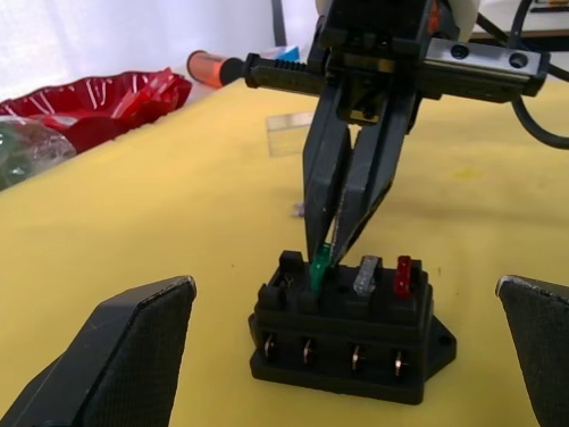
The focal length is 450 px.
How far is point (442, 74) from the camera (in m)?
0.162
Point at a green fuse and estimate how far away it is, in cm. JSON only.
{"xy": [320, 262], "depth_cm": 16.3}
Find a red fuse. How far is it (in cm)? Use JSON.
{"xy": [401, 287], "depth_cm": 15.5}
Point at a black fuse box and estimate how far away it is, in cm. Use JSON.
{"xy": [374, 344], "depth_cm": 15.5}
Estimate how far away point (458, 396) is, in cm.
14.9
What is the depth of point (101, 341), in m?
0.067
